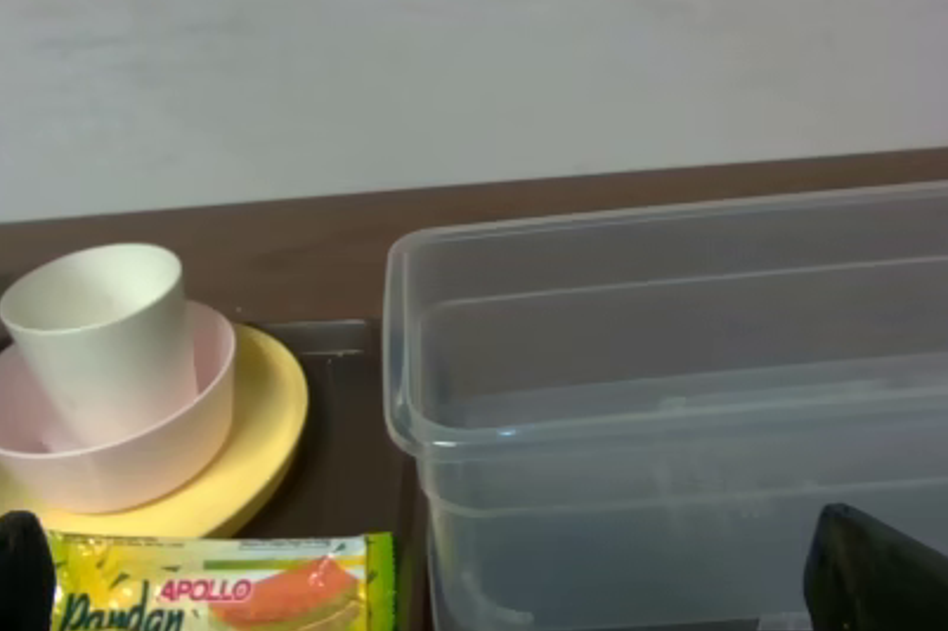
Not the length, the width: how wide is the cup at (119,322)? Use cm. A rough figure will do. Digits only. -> 7
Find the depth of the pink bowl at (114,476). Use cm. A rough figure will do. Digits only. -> 31
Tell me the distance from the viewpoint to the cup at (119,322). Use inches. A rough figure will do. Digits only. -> 12
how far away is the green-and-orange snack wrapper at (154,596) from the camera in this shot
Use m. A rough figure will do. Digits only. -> 0.27
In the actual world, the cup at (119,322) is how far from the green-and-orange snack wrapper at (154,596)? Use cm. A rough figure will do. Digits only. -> 10
